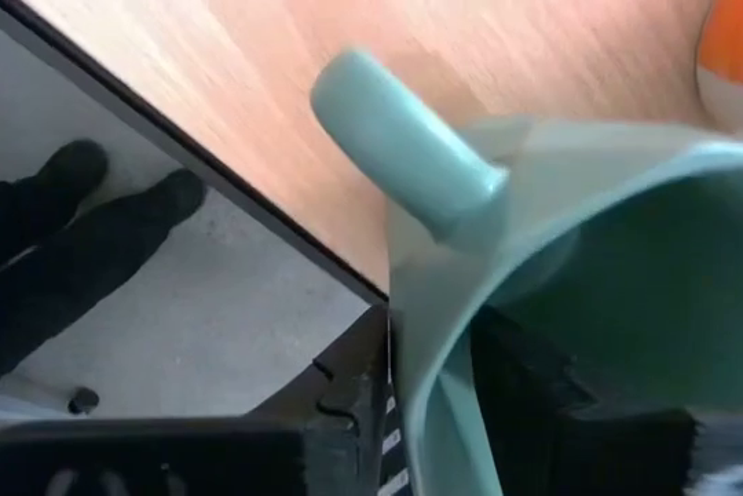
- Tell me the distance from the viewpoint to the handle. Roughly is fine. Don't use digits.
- seven centimetres
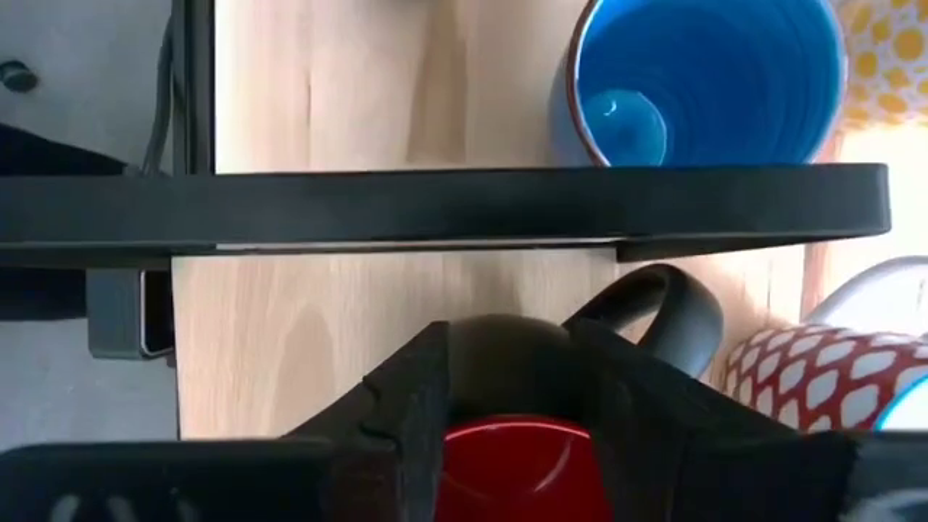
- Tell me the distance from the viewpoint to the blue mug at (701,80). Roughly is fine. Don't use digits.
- twenty centimetres
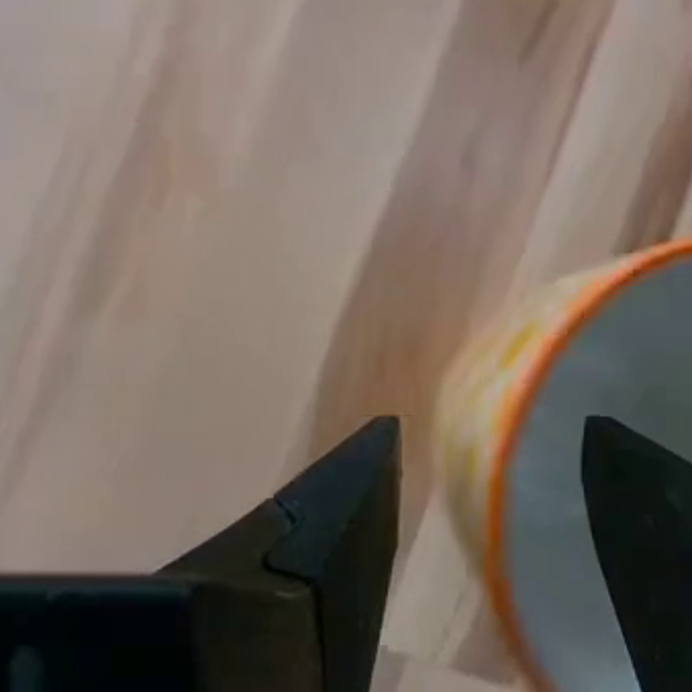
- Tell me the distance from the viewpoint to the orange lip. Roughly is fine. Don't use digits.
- ten centimetres
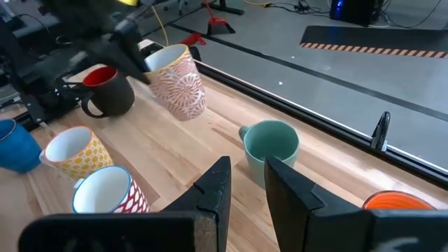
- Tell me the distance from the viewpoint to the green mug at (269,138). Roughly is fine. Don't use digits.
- forty-one centimetres
